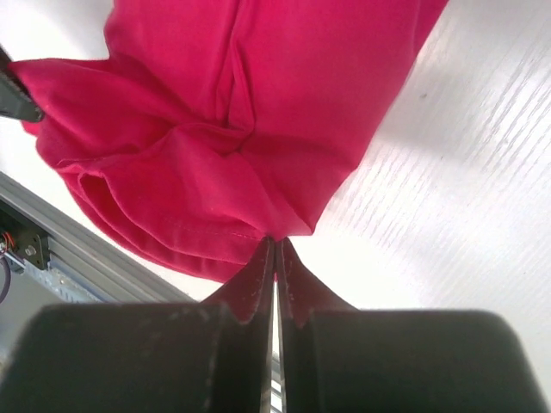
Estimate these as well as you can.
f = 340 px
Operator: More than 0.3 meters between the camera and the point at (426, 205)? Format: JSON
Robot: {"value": false}
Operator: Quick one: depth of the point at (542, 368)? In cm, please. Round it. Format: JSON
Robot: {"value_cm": 22}
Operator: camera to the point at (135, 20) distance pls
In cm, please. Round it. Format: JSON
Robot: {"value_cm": 22}
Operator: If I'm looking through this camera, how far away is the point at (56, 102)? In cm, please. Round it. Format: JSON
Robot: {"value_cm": 20}
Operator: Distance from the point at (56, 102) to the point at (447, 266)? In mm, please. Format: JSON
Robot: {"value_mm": 266}
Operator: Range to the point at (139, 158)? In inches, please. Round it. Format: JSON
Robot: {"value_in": 8}
